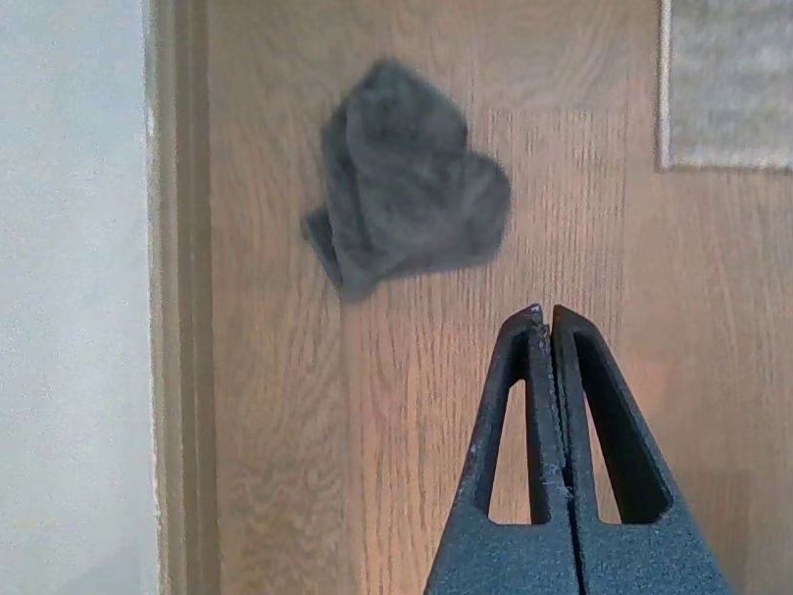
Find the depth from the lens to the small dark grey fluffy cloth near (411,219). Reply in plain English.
Roughly 56.5 cm from the viewpoint.
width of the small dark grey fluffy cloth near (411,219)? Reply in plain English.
Around 16.6 cm, I'd say.
